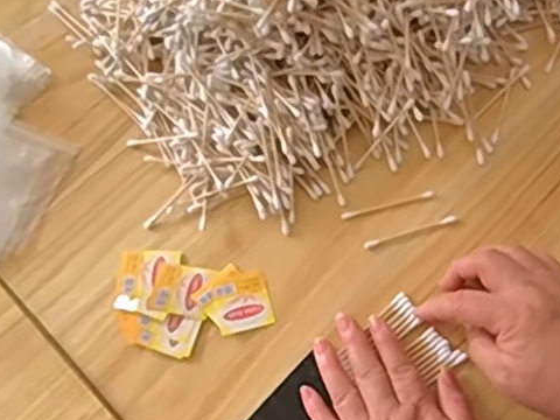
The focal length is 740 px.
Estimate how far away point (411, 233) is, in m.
0.55
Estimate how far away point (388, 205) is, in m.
0.56
